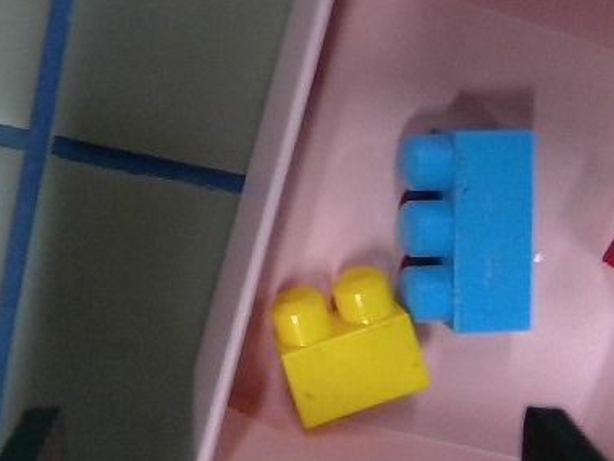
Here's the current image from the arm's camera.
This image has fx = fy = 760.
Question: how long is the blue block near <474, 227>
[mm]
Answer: roughly 94 mm

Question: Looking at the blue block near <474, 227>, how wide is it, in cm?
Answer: roughly 6.1 cm

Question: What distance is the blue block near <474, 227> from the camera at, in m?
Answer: roughly 0.344 m

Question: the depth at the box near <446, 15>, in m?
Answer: roughly 0.360 m

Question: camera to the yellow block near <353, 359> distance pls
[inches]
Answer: roughly 14.2 in

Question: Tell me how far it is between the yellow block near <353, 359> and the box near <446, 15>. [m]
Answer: roughly 0.170 m

